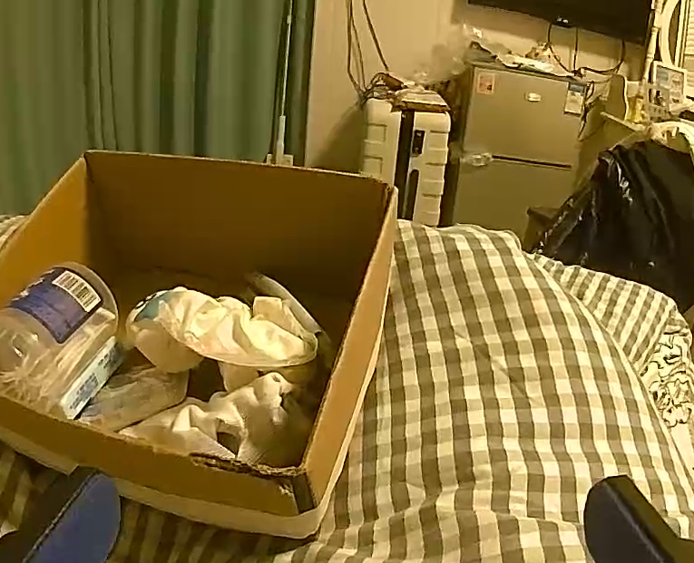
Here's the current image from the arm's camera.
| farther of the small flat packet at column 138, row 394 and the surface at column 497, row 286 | The surface at column 497, row 286 |
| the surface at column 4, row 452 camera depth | 28 cm |
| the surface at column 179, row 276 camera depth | 40 cm |
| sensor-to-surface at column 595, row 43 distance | 185 cm |
